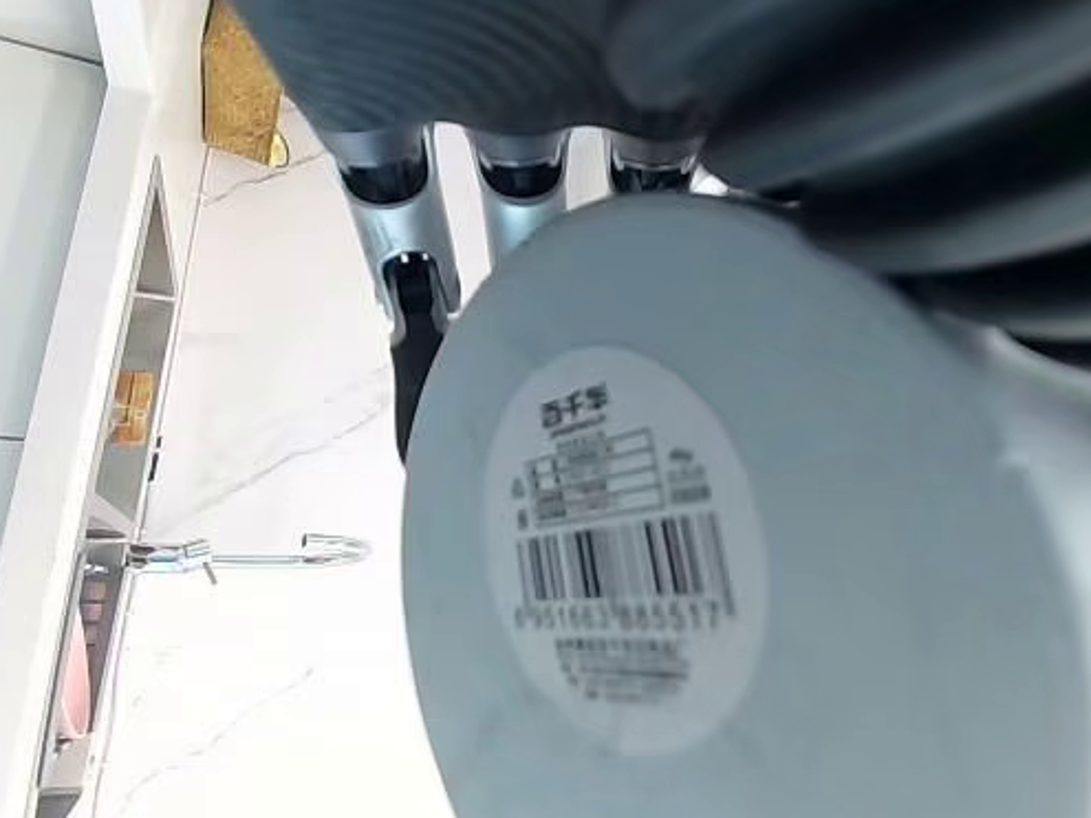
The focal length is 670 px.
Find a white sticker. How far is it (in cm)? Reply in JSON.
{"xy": [629, 578], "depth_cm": 8.3}
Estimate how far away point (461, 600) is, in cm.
9.9
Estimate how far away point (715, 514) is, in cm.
7.7
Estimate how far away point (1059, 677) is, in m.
0.057
